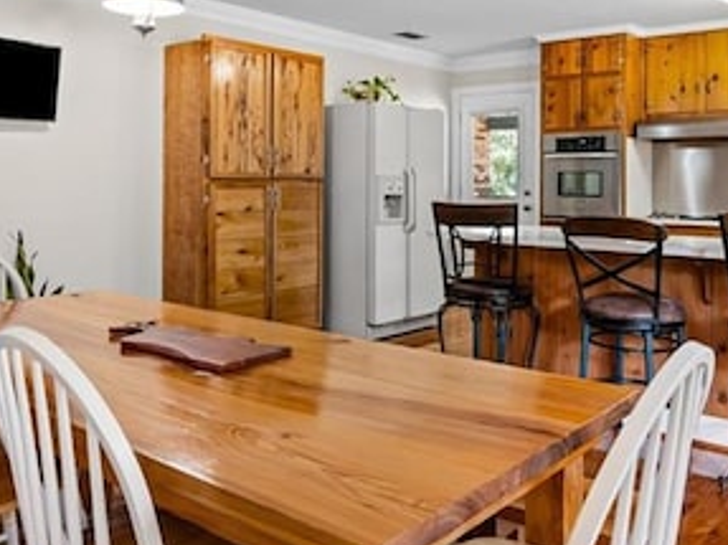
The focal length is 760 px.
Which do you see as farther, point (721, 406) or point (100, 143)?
point (100, 143)

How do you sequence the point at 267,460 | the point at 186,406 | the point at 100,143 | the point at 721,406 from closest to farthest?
the point at 267,460 < the point at 186,406 < the point at 721,406 < the point at 100,143

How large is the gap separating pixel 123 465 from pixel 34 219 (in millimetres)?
3504

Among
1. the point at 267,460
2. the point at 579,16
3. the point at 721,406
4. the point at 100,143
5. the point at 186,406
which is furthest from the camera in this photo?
the point at 579,16

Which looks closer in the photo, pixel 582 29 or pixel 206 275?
pixel 206 275

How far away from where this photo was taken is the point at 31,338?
1205 millimetres

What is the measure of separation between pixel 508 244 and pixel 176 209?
7.31ft

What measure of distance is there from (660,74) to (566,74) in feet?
2.28

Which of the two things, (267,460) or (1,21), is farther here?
(1,21)

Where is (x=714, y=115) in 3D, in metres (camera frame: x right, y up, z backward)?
(2.56, 1.17, -5.58)

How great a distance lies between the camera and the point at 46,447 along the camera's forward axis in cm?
121

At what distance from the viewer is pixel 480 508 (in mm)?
1168

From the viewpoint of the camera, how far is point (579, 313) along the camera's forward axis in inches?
136

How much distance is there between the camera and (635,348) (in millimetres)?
3360

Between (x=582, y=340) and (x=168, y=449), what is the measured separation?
237 cm

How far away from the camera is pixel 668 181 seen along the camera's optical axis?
6034 millimetres

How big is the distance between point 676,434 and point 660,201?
5.36 m

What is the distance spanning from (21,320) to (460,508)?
67.4 inches

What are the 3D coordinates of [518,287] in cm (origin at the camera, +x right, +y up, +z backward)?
(71, -6, -357)

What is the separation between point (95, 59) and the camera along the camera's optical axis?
14.4 feet

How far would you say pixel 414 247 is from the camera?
6024 mm

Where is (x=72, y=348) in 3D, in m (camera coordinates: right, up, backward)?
(-0.76, -0.19, -2.00)

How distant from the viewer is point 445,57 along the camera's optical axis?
7124 mm
